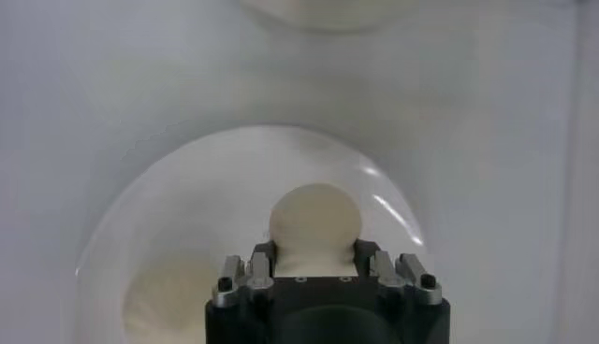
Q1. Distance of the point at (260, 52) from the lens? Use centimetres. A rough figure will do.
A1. Close to 29 cm.

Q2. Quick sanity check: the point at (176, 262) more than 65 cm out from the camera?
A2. no

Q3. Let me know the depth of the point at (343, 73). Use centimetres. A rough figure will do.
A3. That's 31 cm.

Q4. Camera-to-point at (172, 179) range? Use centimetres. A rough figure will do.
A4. About 25 cm from the camera.

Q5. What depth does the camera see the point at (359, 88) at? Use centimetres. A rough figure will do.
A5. Close to 31 cm.

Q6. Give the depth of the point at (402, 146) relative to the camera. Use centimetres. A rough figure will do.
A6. 32 cm.

